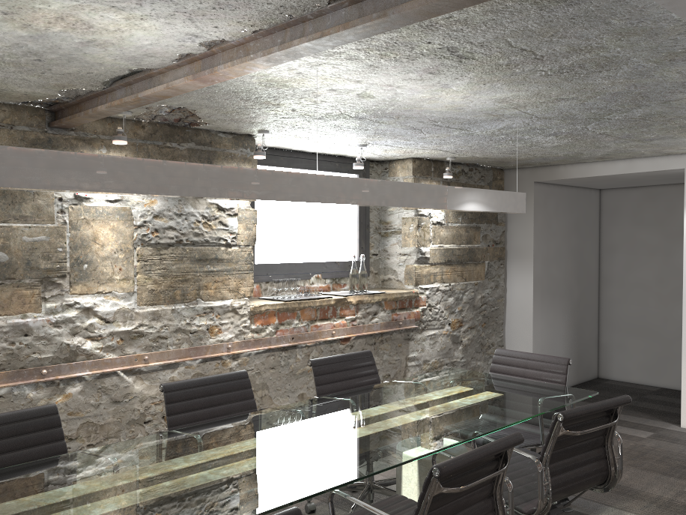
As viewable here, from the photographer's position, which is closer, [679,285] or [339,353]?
[339,353]

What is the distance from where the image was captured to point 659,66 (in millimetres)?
2584

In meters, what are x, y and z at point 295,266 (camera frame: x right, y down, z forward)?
(-0.36, 0.07, 4.99)

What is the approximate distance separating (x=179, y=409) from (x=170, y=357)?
881mm

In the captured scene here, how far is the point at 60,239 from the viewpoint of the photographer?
3.39 m

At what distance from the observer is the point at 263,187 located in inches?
94.3

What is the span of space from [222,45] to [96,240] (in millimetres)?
1675

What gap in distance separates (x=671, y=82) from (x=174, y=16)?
2096 millimetres

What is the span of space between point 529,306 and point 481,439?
302 cm

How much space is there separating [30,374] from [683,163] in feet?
15.8

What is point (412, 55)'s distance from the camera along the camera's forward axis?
94.7 inches

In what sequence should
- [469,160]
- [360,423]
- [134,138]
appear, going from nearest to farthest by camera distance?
[360,423] < [134,138] < [469,160]

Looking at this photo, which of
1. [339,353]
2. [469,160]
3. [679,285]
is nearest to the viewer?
[339,353]

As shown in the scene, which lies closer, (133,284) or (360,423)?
(360,423)

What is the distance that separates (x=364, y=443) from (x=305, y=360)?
208cm

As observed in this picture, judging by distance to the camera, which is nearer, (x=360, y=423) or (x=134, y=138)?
(x=360, y=423)

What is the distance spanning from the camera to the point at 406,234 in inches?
216

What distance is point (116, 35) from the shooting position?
2.16m

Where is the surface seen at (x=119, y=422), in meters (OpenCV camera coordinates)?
(-1.23, 0.91, 3.63)

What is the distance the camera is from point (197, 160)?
3.96 m

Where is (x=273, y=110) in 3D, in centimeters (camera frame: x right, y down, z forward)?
(-36, -76, 342)

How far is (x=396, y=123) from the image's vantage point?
12.5ft

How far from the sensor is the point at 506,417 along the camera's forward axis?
9.55 ft
